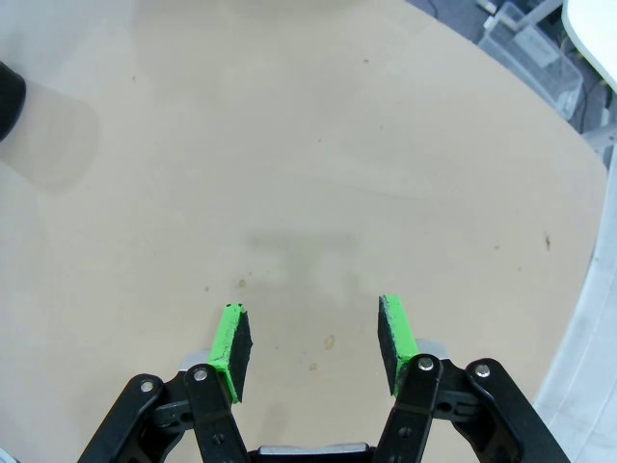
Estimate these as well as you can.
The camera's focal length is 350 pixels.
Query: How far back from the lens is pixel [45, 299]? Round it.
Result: 9 in.
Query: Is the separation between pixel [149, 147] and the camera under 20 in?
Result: Yes.
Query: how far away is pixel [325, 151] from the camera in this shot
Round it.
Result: 10 in.
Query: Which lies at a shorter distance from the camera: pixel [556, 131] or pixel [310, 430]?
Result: Pixel [310, 430].
